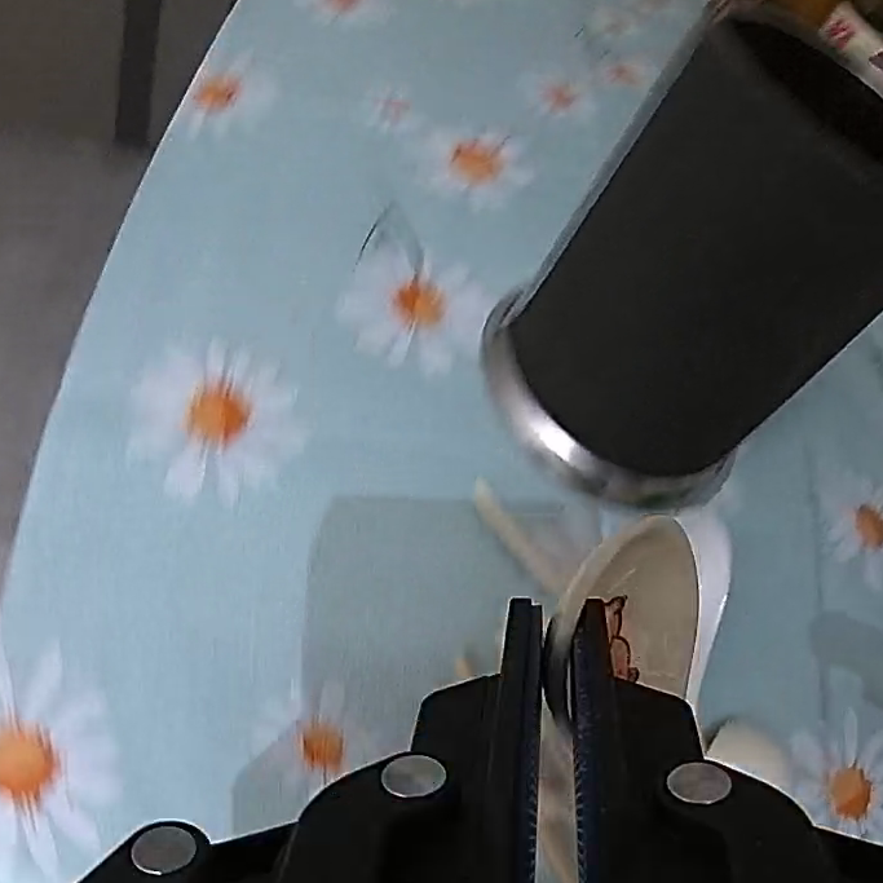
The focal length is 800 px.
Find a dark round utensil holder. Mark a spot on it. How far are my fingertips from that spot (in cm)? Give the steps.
Where the fingertips would meet: pixel (560, 635), depth: about 13.1 cm
Dark round utensil holder: pixel (776, 189), depth: about 20.3 cm
Forward = object depth - fingertip depth = 20.3 - 13.1 = 7.2 cm
Right of the fingertips: about 5.8 cm
Down from the fingertips: about -9.9 cm
Straight-line distance = sqrt(forward^2 + right^2 + down^2) = sqrt(7.2^2 + 5.8^2 + (-9.9)^2) = 13.5 cm
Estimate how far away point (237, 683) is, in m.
0.215
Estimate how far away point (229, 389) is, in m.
0.264
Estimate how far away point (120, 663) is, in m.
0.201
